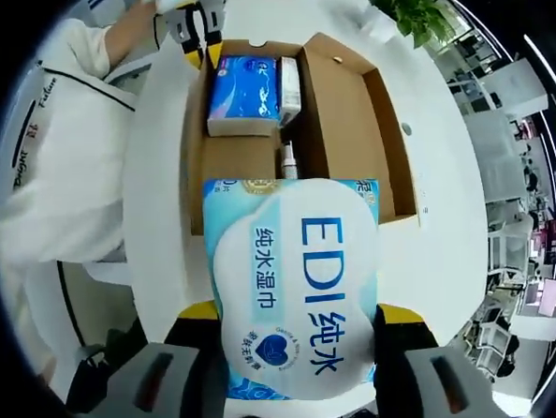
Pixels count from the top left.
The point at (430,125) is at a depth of 17.4 inches.
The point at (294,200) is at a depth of 3.2 inches.
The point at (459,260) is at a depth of 16.0 inches.
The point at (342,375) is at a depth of 2.5 inches.
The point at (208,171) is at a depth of 10.7 inches.
